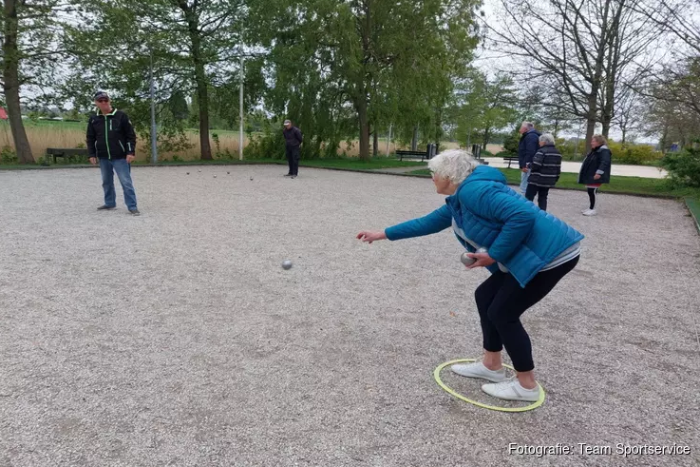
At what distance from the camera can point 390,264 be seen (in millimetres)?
5705

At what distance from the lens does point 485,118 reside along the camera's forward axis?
41520 millimetres

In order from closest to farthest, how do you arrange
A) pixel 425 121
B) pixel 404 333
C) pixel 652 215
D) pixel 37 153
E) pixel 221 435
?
1. pixel 221 435
2. pixel 404 333
3. pixel 652 215
4. pixel 37 153
5. pixel 425 121

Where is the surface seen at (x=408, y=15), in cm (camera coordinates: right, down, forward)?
(271, -1002, 2158)

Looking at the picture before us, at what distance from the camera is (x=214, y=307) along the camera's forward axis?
162 inches

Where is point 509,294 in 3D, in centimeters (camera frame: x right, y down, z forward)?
(88, 33, 257)

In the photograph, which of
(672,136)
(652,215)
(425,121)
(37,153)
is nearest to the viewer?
(652,215)

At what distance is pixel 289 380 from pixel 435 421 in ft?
3.10

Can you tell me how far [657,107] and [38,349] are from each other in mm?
20054

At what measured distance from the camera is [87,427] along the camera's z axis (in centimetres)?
244

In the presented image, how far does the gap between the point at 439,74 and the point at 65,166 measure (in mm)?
16237

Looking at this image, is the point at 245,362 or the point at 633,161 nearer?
the point at 245,362

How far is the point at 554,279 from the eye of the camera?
8.23ft

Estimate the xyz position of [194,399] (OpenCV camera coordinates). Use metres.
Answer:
(-0.91, 0.97, 2.72)

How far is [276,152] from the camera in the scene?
24.9 meters

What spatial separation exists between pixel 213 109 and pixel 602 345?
21586 millimetres

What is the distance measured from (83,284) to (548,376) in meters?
4.21

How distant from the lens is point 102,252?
5.72 meters

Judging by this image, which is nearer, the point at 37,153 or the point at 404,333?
the point at 404,333

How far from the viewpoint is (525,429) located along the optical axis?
2.55 metres

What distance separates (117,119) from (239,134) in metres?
15.3

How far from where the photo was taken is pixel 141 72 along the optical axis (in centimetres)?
1965

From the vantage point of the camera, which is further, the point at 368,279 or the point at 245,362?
the point at 368,279
